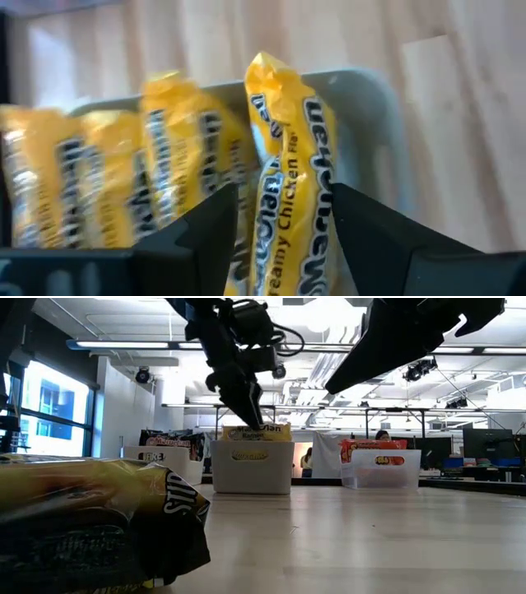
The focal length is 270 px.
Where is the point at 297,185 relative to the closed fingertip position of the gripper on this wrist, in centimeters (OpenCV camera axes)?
(0.2, -0.6, -1.0)

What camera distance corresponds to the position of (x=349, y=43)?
0.220m

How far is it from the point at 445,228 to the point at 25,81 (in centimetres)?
39.9

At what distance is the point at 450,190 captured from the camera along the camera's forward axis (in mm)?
197

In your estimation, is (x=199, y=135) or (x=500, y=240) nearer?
(x=199, y=135)

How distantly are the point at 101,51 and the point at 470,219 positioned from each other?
34.8cm

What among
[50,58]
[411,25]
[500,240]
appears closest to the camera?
[500,240]

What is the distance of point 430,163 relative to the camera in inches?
7.92

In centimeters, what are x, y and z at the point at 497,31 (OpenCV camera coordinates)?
(18.0, -9.2, 20.4)

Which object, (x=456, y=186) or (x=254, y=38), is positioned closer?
(x=456, y=186)

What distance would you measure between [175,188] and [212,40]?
0.555 ft

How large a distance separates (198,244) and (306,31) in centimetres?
21.4

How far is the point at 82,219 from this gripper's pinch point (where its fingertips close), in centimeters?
9.8

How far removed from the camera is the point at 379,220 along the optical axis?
0.073 metres

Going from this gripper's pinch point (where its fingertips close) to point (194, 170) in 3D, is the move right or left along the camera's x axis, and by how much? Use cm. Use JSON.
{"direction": "left", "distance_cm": 4.1}

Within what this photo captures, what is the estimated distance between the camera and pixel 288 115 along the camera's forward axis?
0.105 meters

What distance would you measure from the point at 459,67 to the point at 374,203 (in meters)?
0.186

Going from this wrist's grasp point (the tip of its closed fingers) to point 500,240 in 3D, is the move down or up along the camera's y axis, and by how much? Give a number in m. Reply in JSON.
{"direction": "down", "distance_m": 0.045}

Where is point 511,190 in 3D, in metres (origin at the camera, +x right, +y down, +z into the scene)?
(0.179, 0.029, 0.191)

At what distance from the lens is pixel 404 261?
62 mm

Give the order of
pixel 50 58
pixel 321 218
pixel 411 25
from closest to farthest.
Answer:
pixel 321 218 → pixel 411 25 → pixel 50 58

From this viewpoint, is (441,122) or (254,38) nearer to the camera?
(441,122)

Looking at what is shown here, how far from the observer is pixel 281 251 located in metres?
0.100

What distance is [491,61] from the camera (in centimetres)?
20.2

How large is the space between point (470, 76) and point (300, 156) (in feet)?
0.611

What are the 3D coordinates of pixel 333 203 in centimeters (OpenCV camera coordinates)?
(2.6, 2.0, 10.2)

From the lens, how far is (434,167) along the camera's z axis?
0.658 feet
